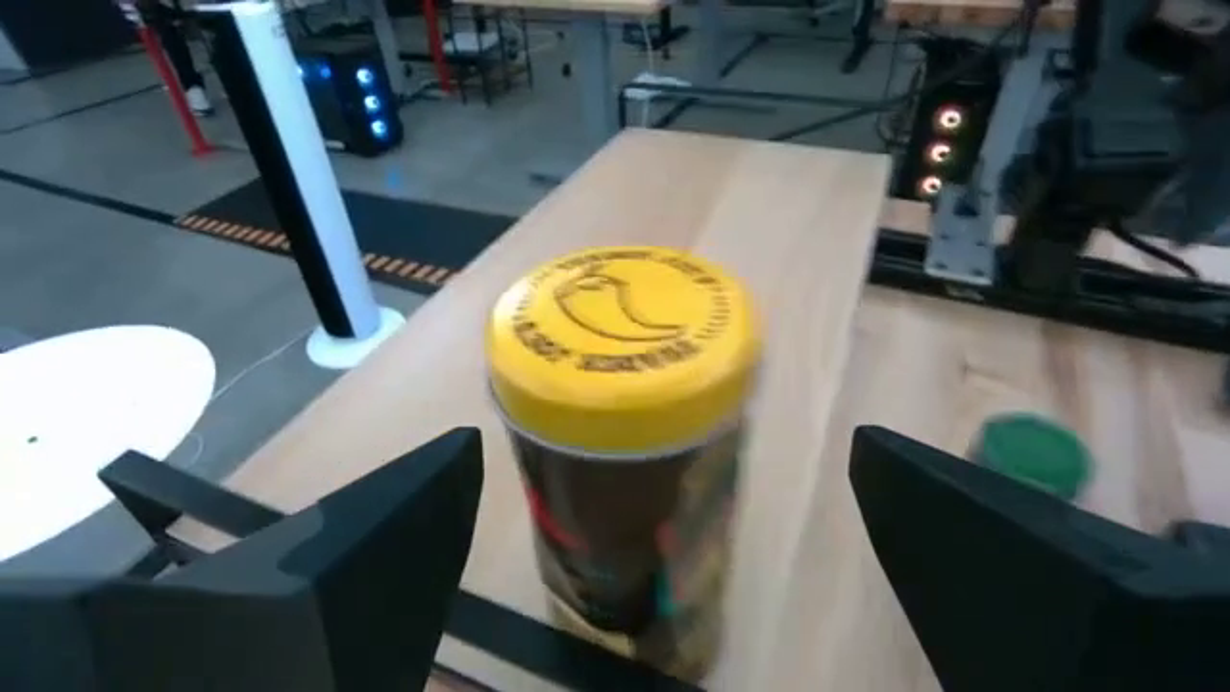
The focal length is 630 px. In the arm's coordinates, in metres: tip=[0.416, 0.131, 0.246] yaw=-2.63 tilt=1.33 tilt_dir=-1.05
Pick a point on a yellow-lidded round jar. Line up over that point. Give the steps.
Yellow-lidded round jar: pixel (625, 452)
Going straight down, the gripper lands at: (676, 460)
Error right in the image ≈ -0.009 m
Error up in the image ≈ -0.005 m
Image right, in the arm's axes = (cos(yaw), sin(yaw)) = (cos(-2.63), sin(-2.63)) = (-0.872, -0.490)
Image up, in the arm's axes = (-sin(yaw), cos(yaw)) = (0.490, -0.872)
Move = error right × image right + error up × image up = -0.009 × (-0.872, -0.490) + (-0.005) × (0.490, -0.872) = (0.005, 0.009) m
Goal = tip + move = (0.416, 0.131) + (0.005, 0.009) = (0.421, 0.140) m
Length of the move = √(0.005² + 0.009²) = 0.010 m
Already lined up (within 0.02 m)? 0.010 < 0.02, so yes
